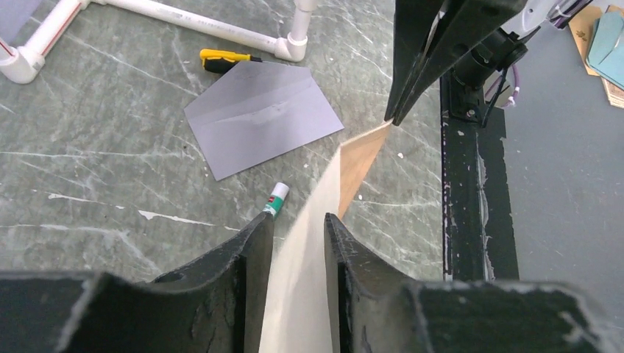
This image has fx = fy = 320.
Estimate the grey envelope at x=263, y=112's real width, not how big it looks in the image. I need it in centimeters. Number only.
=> 22.0
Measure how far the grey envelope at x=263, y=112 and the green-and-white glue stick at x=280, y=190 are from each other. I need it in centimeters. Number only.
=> 13.5
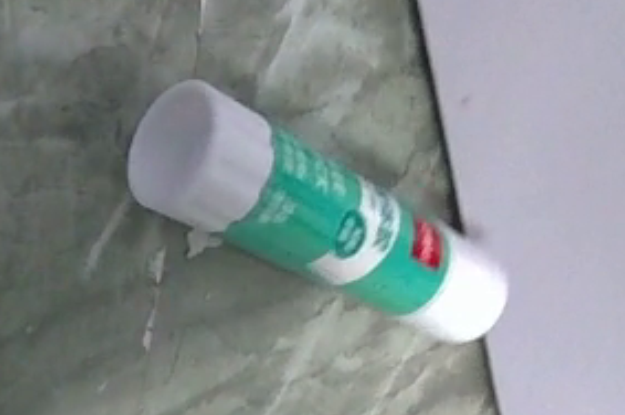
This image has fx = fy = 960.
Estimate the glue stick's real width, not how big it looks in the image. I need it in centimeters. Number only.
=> 1.8
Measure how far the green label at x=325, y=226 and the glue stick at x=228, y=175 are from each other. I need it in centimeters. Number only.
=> 2.1
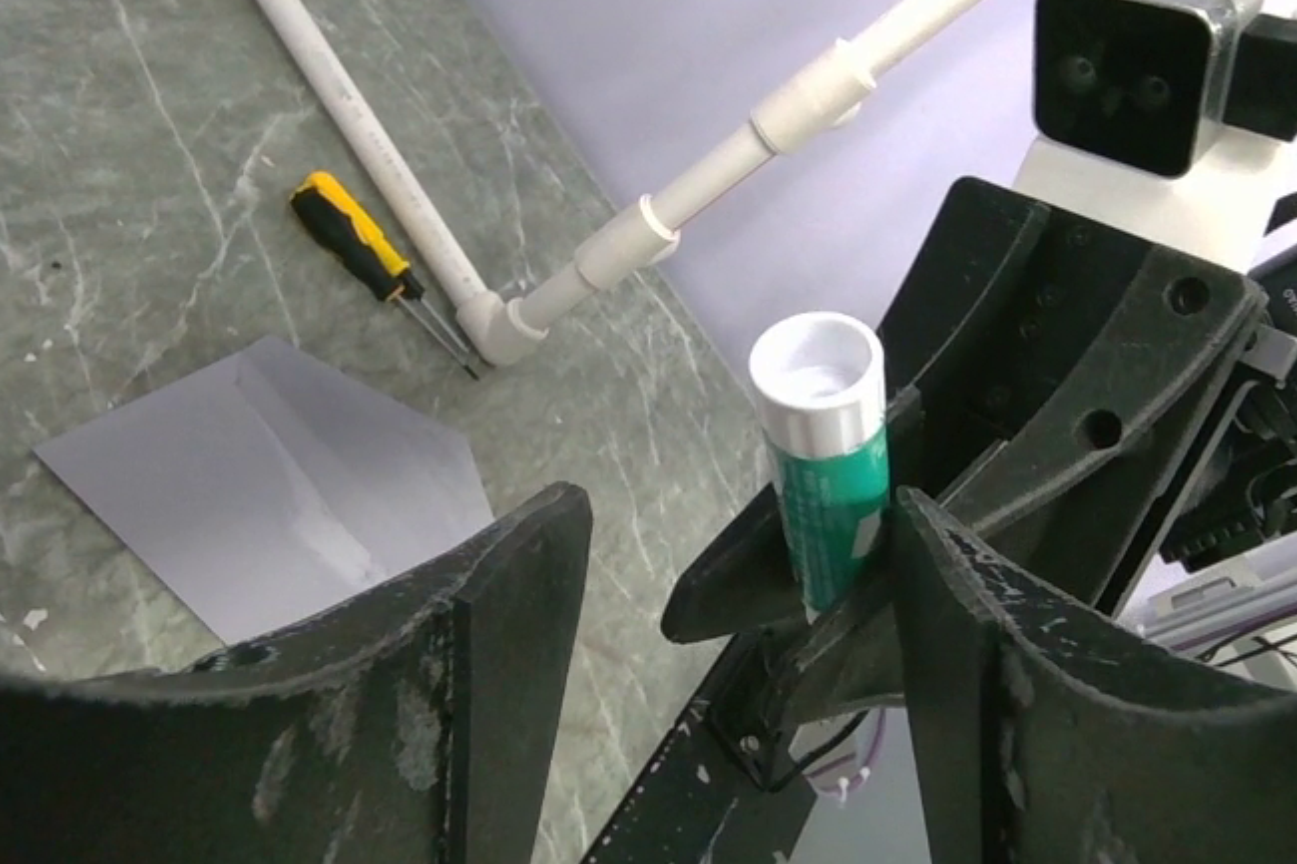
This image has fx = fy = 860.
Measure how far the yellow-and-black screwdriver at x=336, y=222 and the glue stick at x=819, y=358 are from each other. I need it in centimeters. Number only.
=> 50.8
